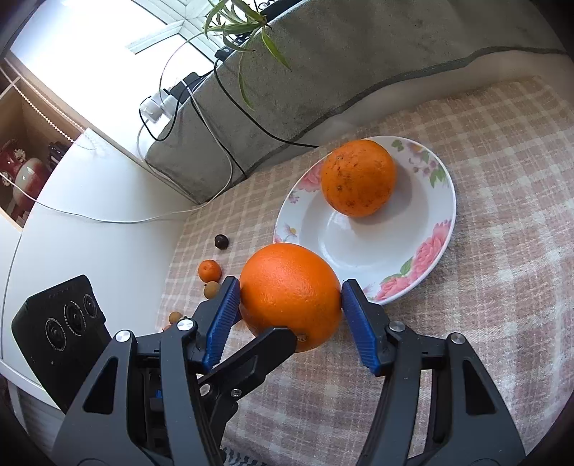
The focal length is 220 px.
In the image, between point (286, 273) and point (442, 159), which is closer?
point (286, 273)

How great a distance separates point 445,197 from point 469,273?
6.1 cm

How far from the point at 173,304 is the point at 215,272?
0.541ft

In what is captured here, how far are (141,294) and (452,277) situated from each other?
0.56 m

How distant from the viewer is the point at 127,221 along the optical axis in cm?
42.2

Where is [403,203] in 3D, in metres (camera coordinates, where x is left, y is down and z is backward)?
(-0.106, -0.021, -0.183)

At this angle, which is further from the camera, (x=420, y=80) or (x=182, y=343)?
(x=420, y=80)

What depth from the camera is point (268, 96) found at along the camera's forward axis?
290 millimetres

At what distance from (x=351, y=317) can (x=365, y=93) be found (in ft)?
0.96

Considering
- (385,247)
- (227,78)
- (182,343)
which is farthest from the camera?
(227,78)

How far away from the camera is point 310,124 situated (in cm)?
32.4

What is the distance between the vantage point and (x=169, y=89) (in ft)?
1.14

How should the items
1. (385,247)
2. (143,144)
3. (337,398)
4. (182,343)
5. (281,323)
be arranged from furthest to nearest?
1. (143,144)
2. (385,247)
3. (337,398)
4. (281,323)
5. (182,343)

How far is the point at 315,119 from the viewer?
314 millimetres

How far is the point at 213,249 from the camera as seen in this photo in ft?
1.26

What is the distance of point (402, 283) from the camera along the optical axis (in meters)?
0.13

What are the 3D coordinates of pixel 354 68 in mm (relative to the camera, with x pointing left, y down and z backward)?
(-87, -209, -228)

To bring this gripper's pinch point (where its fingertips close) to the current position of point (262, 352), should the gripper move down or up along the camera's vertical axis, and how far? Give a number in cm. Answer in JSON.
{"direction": "down", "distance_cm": 2.0}

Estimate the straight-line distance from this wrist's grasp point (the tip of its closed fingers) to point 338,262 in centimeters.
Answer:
8.7

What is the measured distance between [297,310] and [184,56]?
3.557ft

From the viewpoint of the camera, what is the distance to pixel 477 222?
0.433ft

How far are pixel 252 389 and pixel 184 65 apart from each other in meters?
1.07

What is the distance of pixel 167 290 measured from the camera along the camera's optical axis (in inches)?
17.31

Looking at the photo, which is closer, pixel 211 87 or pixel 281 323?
pixel 281 323

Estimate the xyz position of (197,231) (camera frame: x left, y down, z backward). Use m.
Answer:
(0.210, 0.012, -0.475)

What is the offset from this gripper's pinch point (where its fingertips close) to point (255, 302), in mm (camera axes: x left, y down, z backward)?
(19, 4, 17)

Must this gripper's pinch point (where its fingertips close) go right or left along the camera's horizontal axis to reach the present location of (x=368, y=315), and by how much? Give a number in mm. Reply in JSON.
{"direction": "right", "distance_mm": 33}
